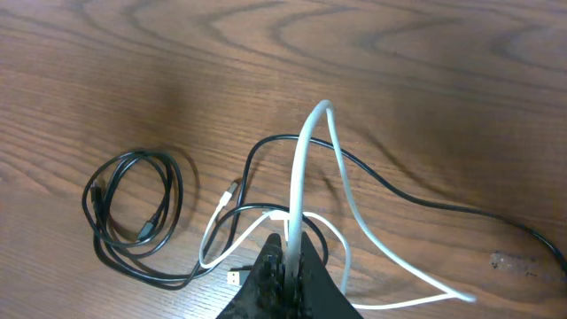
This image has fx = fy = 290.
Need to know how much deeper pixel column 68, row 268 is than pixel column 507, row 185. (in m)
0.049 metres

Need to know how much deeper pixel column 264, row 28 is than pixel column 337, row 204. (in m)
0.055 metres

Need to know how much deeper pixel column 23, row 169 is than pixel column 473, row 287. (in m)
0.098 metres

Give me the range from the camera to pixel column 66, row 206. (in m)
0.334 metres

